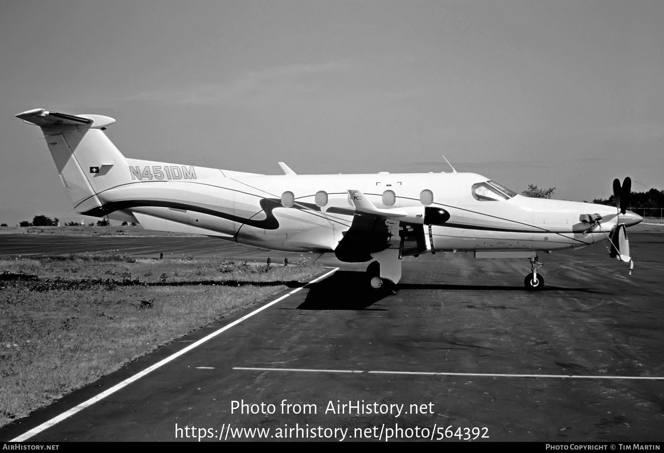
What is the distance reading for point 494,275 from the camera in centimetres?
2145

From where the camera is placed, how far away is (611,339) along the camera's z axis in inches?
408

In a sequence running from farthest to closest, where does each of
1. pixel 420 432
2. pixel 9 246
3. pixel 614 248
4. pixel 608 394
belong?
1. pixel 9 246
2. pixel 614 248
3. pixel 608 394
4. pixel 420 432

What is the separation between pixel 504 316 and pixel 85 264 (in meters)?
20.1

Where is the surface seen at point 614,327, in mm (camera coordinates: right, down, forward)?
(6063, 2164, 11531)

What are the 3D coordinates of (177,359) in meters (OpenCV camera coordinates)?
(-2.57, 2.23, 8.96)

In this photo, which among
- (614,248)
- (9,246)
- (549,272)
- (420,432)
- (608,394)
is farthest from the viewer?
(9,246)

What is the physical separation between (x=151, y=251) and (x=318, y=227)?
21.4 m

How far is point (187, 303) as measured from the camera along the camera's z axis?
47.7ft

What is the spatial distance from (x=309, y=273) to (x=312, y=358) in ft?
43.0

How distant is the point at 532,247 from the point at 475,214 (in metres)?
2.08

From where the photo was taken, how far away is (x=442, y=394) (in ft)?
23.6

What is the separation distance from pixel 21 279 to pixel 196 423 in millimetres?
16079

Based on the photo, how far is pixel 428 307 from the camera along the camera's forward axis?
13.9 m

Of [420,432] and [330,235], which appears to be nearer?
[420,432]

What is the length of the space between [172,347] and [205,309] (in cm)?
385

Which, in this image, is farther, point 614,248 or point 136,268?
point 136,268

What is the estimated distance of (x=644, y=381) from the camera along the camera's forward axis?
25.5 feet

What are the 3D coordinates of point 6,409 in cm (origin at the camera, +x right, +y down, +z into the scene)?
(-395, 222, 652)

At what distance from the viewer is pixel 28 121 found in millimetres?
16703

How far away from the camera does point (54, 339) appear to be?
10.4 m

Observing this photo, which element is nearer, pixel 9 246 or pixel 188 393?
pixel 188 393

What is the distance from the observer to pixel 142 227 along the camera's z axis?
1705 centimetres
